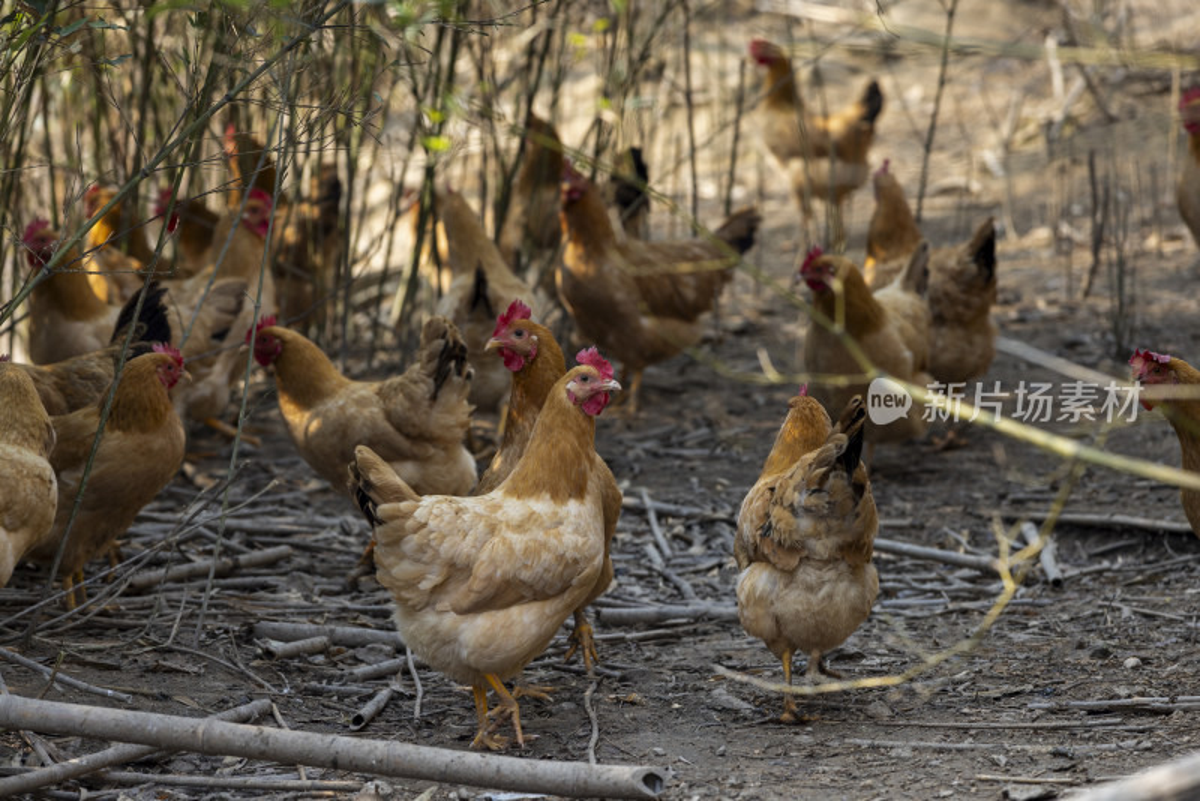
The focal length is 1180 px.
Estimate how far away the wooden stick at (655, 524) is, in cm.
644.5
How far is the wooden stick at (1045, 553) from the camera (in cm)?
590.8
